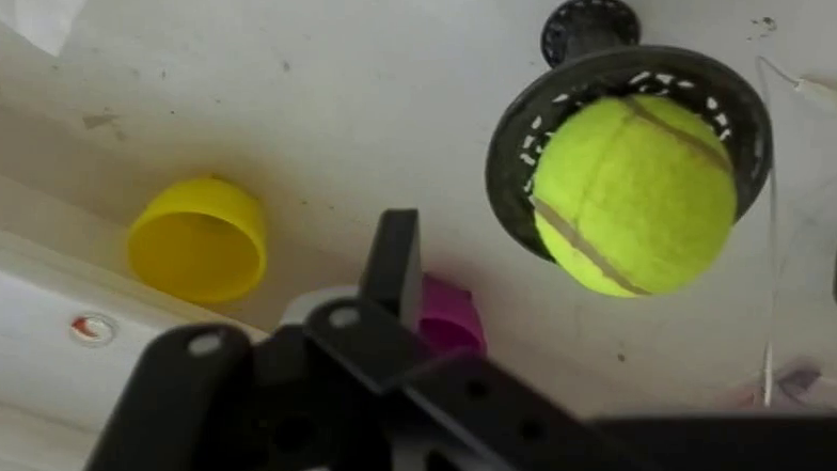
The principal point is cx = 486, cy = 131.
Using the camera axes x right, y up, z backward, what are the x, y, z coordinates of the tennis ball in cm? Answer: (4.1, -1.7, -21.8)
